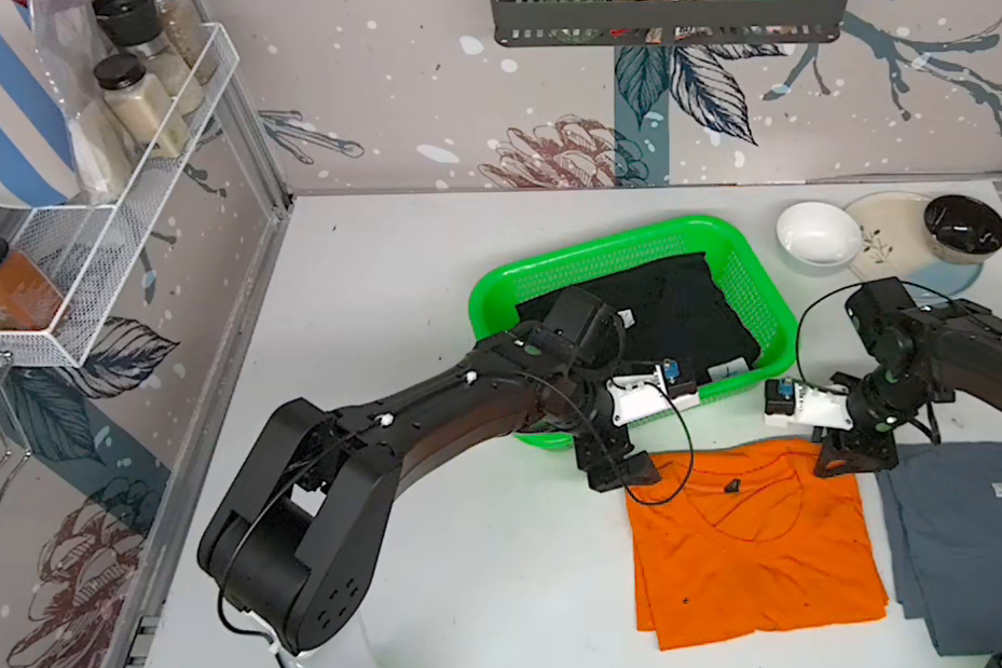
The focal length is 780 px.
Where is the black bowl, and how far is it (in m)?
(960, 229), 1.130 m
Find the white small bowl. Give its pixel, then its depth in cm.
(819, 233), 113.0 cm
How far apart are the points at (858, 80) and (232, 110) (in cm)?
91.2
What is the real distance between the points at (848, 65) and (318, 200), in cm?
84.1
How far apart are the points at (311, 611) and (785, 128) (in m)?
0.98
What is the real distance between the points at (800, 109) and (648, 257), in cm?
35.9
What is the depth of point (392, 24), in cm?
107.4
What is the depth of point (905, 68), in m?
1.16
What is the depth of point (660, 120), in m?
1.21
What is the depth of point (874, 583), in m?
0.84
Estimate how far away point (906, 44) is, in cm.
111.9
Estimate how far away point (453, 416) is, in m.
0.57
